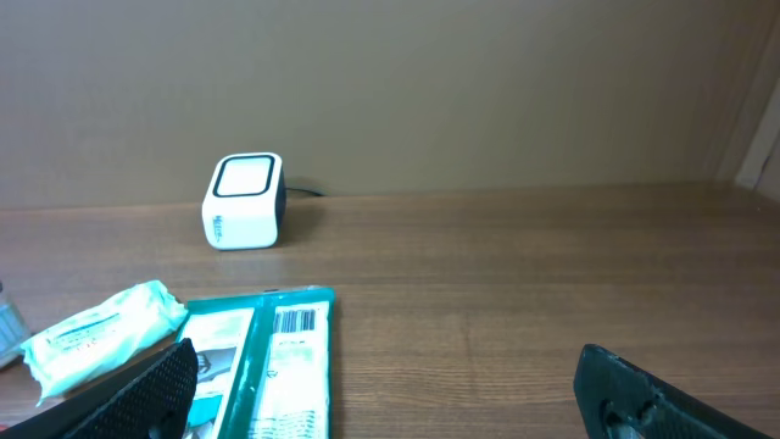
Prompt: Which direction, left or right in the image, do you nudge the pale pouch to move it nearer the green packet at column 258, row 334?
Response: Right

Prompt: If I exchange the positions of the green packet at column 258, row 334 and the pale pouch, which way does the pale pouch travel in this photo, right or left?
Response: Right

